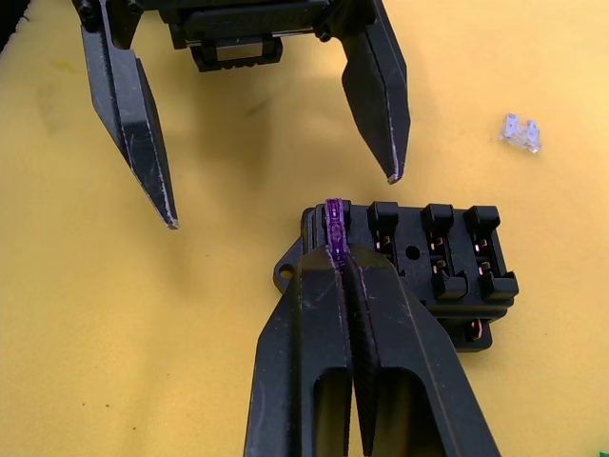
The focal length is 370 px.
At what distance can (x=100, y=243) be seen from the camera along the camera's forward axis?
0.138 metres

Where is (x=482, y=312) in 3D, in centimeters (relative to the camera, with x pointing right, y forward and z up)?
(5.8, 12.4, -2.9)

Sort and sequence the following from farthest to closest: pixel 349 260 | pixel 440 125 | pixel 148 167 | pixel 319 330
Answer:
pixel 440 125 → pixel 148 167 → pixel 349 260 → pixel 319 330

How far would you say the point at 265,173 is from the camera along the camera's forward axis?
16.0 cm

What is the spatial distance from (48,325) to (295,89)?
140 mm

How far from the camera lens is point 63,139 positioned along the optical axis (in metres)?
0.157

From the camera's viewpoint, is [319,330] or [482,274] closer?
[319,330]

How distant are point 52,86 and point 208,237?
0.352 ft

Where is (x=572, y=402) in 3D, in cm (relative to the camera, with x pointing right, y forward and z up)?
(9.4, 13.3, -6.4)

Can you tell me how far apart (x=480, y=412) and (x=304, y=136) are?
0.443 feet

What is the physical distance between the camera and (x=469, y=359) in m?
0.138

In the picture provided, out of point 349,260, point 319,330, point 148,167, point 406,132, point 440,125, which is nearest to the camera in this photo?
point 319,330

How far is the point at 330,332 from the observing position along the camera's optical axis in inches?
2.48

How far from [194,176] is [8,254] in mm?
72

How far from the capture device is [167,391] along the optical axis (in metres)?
0.119

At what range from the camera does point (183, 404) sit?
0.388 ft

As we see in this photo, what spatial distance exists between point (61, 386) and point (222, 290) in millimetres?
57

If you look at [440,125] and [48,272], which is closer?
[48,272]

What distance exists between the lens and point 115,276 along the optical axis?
0.438 feet

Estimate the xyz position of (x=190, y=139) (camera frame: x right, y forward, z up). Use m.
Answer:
(-0.051, 0.163, 0.036)

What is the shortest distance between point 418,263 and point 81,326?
0.114 meters

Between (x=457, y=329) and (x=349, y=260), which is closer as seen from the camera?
(x=349, y=260)

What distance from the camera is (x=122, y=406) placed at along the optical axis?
11.6 centimetres
